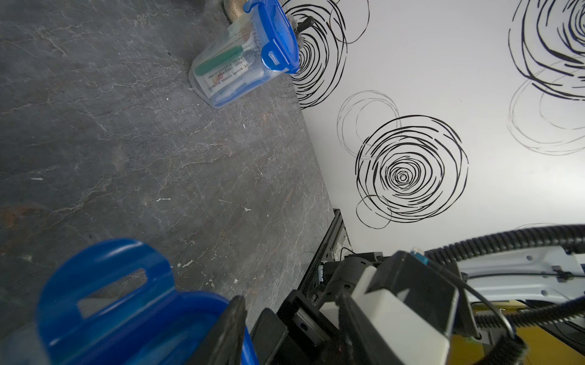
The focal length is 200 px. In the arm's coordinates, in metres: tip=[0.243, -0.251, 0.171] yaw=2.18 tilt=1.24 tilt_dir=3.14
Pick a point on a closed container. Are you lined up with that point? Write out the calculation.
Closed container: pixel (232, 70)
Going straight down, the gripper lands at: (120, 291)
Gap right in the picture ≈ 0.031 m
Gap up in the picture ≈ 0.248 m
Picture right, in the arm's axes = (cos(yaw), sin(yaw)) = (cos(2.18), sin(2.18)) = (-0.572, 0.820)
Picture up, in the arm's axes = (-sin(yaw), cos(yaw)) = (-0.820, -0.572)
Move = gap right * picture right + gap up * picture up = 0.031 * (-0.572, 0.820) + 0.248 * (-0.820, -0.572) = (-0.221, -0.116) m
Goal = tip + move = (0.243, -0.251) + (-0.221, -0.116) = (0.022, -0.367) m
Length of the move = sqrt((-0.221)^2 + (-0.116)^2) = 0.250 m
Lined up (within 0.02 m)? 0.250 >= 0.02, so no
